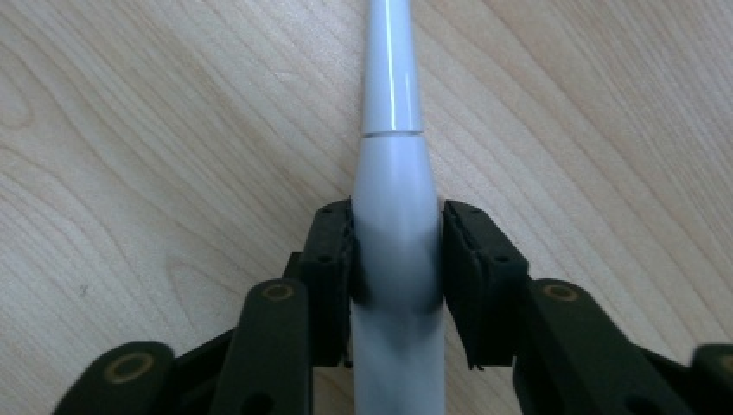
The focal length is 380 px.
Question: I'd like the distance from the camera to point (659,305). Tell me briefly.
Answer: 12.0 centimetres, roughly.

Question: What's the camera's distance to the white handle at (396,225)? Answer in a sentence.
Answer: Its depth is about 8.1 centimetres.

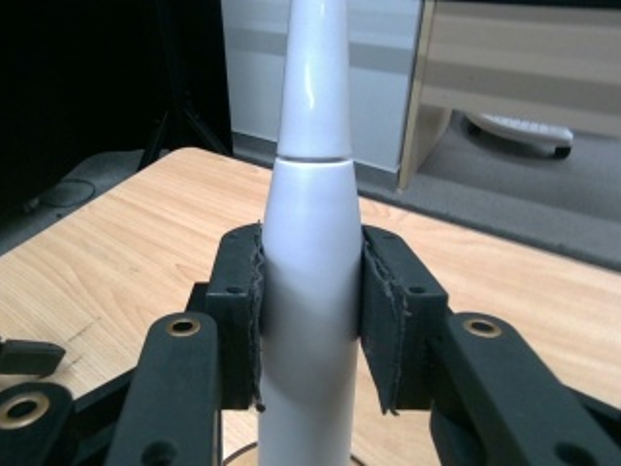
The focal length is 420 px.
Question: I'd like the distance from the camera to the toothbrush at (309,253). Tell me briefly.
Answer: 8.8 centimetres, roughly.

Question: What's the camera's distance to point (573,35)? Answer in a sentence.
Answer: Its depth is about 106.6 centimetres.

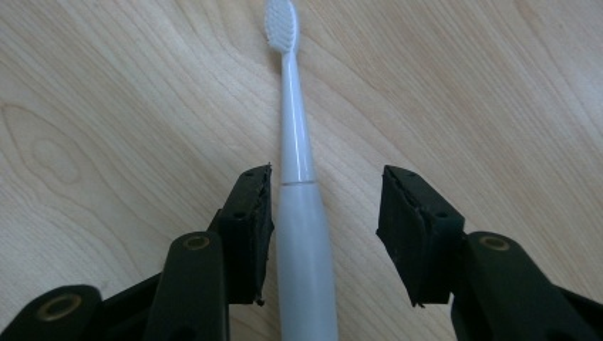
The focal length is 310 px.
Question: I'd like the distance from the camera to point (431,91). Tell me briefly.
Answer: 15.7 centimetres, roughly.

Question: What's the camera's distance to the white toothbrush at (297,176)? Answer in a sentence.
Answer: Its depth is about 13.0 centimetres.

